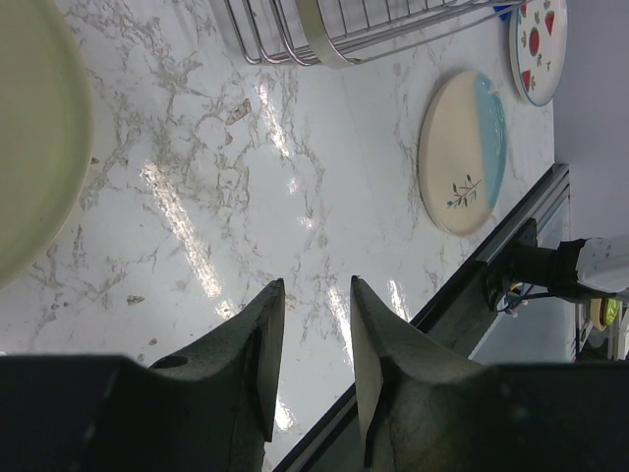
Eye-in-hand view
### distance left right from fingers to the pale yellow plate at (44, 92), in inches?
Left 5.6 in.

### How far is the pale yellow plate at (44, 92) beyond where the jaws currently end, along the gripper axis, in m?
Approx. 0.104 m.

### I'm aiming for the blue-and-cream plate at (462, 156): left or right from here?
Right.

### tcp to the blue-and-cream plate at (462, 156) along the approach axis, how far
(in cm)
Approx. 31.4 cm.

